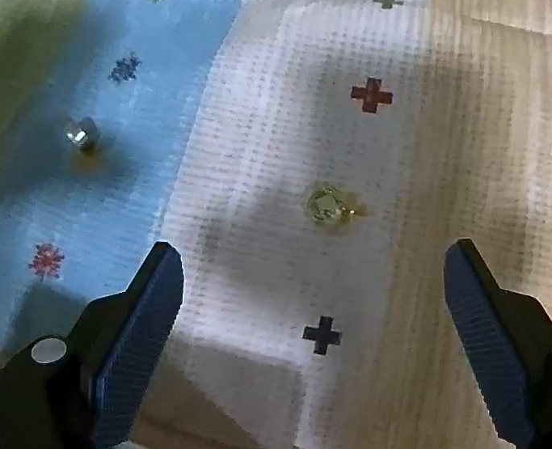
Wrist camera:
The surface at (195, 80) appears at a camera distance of 25.4 centimetres.
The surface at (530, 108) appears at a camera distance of 21.6 centimetres.
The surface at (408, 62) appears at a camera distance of 23.4 centimetres.
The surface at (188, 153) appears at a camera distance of 24.2 centimetres.
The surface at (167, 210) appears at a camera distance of 23.4 centimetres.
